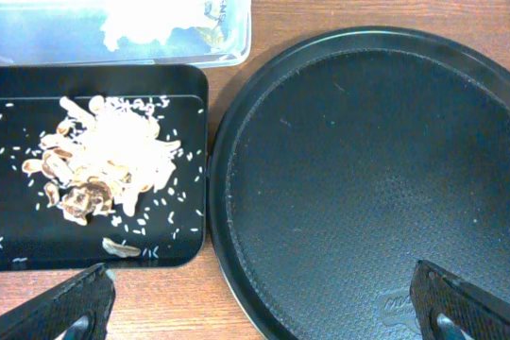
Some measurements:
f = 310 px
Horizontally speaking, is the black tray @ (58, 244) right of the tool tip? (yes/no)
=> No.
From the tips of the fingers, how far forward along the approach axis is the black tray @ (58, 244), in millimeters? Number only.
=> 146
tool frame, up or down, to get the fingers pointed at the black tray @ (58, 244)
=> down
